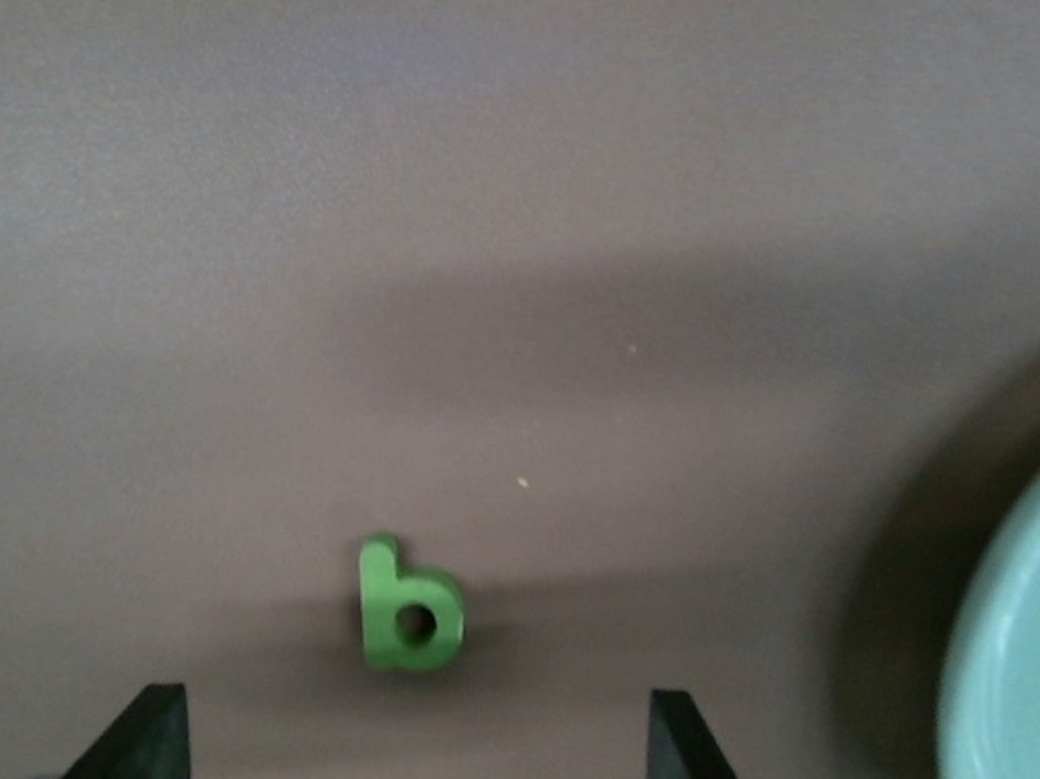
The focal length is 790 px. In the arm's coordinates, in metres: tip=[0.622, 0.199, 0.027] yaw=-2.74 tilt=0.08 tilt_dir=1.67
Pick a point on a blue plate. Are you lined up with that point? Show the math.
Blue plate: pixel (1030, 670)
Spot straight below the gripper: (432, 653)
Offset right in the picture ≈ 0.144 m
Offset up in the picture ≈ -0.006 m
Picture right, in the arm's axes = (cos(yaw), sin(yaw)) = (cos(-2.74), sin(-2.74)) = (-0.920, -0.391)
Picture up, in the arm's axes = (-sin(yaw), cos(yaw)) = (0.391, -0.920)
Move = offset right × picture right + offset up × picture up = 0.144 × (-0.920, -0.391) + (-0.006) × (0.391, -0.920) = (-0.135, -0.051) m
Goal = tip + move = (0.622, 0.199) + (-0.135, -0.051) = (0.487, 0.148) m
Distance to move = √((-0.135)² + (-0.051)²) = 0.144 m
Lined up (within 0.02 m)? 0.144 ≥ 0.02, so no
